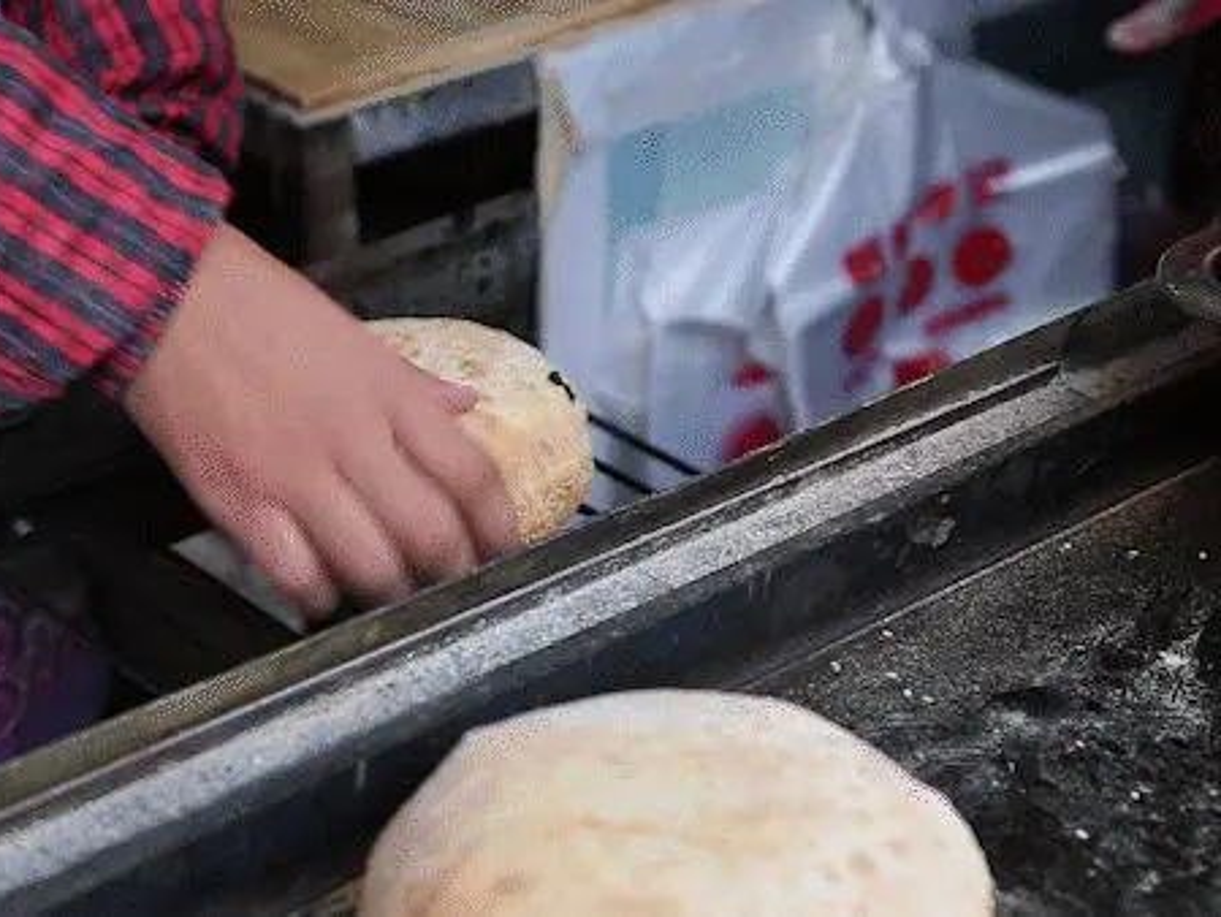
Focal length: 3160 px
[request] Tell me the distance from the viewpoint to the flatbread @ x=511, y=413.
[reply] About 1253 mm.
